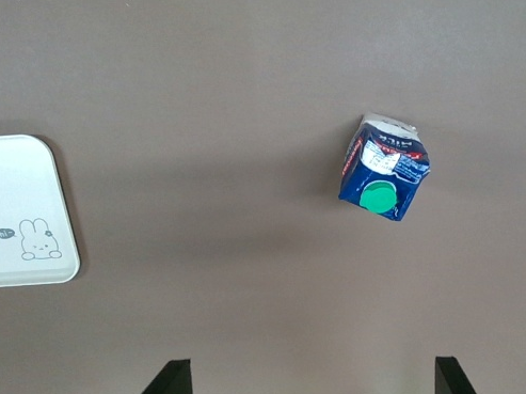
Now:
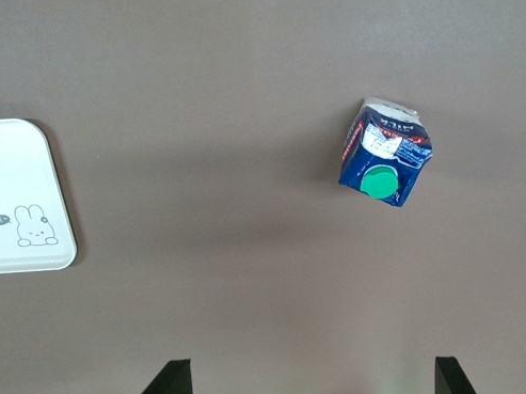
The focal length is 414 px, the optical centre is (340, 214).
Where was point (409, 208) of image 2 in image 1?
[408, 222]
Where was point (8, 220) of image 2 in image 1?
[12, 234]
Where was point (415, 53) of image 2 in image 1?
[413, 71]
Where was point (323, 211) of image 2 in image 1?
[324, 225]
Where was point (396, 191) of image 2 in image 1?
[395, 206]
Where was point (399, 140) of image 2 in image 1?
[397, 156]
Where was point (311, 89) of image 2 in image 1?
[311, 105]
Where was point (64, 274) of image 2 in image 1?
[67, 287]
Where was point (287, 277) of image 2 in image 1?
[288, 290]
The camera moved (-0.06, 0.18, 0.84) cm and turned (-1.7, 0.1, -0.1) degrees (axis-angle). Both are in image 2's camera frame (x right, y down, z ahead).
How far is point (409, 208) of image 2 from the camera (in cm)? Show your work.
In image 1: (408, 222)
Lens distortion: small
With the camera's turn undone = (408, 222) rotated by (1.7, -0.1, 0.1) degrees = (407, 210)
Disparity in x = 407 - 409 = -2 px, too small to triangulate
Depth by eye ≈ 59.6 cm
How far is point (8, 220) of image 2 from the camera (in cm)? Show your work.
In image 1: (12, 234)
Lens distortion: too large to triangulate
Depth by eye ≈ 59.3 cm
